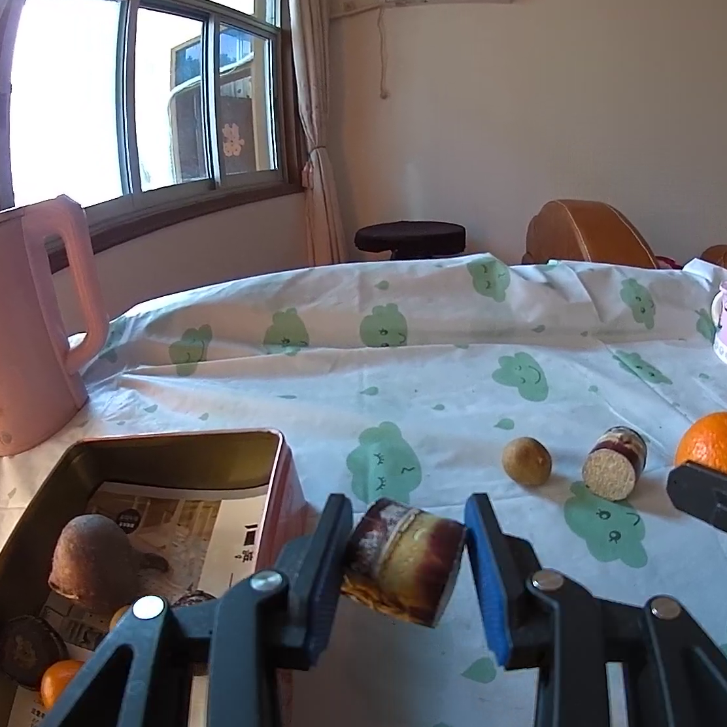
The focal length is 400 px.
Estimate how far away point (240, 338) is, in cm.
35.6
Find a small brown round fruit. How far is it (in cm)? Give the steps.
Position in the image: (525, 459)
Endpoints: (511, 478), (543, 446)
Apparent span = √((543 - 511)² + (478 - 446)²) = 45 px
Physical span ≈ 2.5 cm
Depth = focal length · physical span / apparent span = 400 · 2.5 / 45 = 22.2 cm
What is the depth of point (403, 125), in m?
2.016
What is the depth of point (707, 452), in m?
0.113
